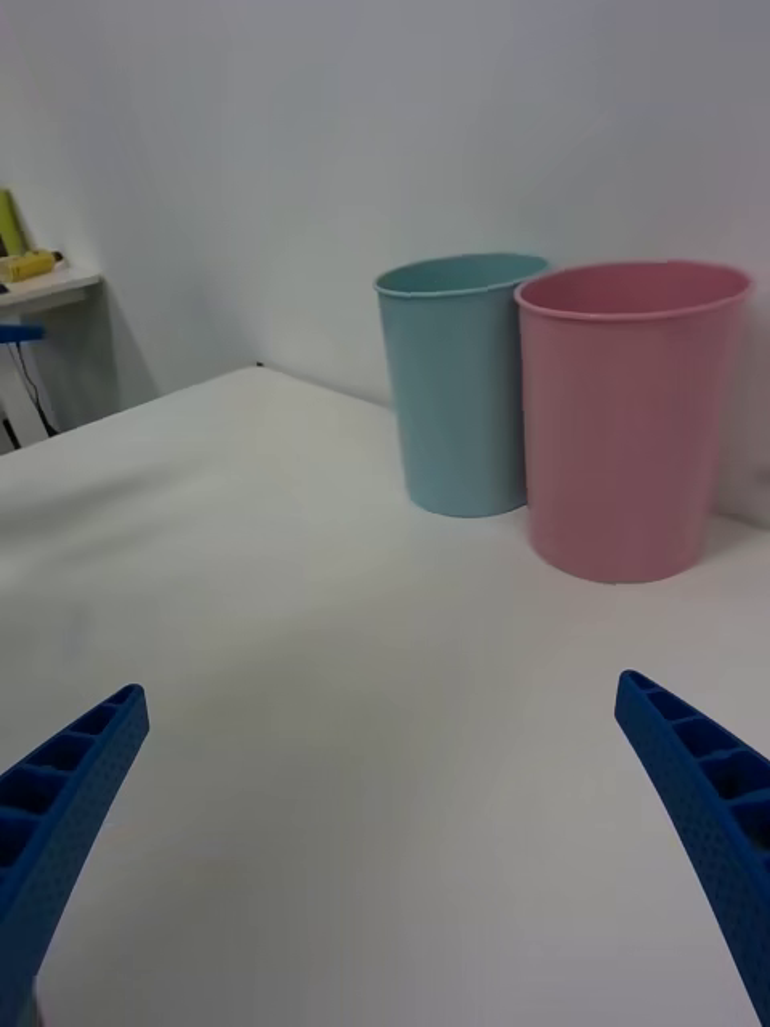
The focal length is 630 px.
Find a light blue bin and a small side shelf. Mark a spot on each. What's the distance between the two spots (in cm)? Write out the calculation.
Light blue bin: pixel (464, 385), depth ≈ 55.6 cm
Small side shelf: pixel (37, 284), depth ≈ 163.3 cm
Gap across the image ≈ 108.6 cm
Depth gap = 163.3 − 55.6 = 107.7 cm
Straight-line distance = √(gap across the image² + depth gap²) = √(108.6² + 107.7²) = 152.9 cm
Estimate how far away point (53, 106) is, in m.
1.382
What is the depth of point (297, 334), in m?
1.020
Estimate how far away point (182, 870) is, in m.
0.358
